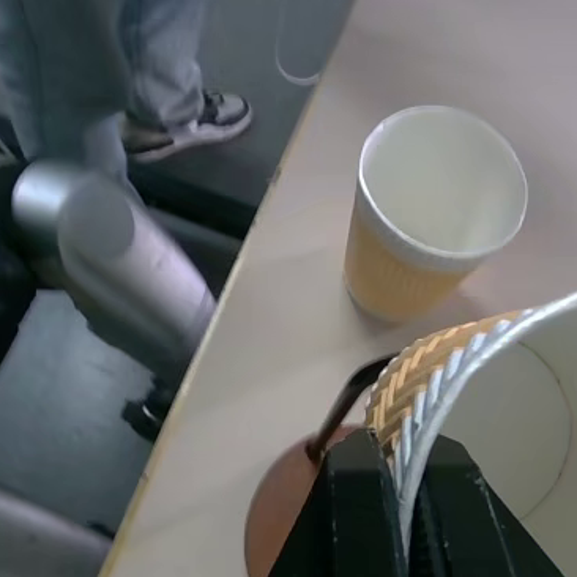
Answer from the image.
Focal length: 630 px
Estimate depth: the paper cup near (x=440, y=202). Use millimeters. about 316 millimeters
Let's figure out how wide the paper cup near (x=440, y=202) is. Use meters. about 0.07 meters
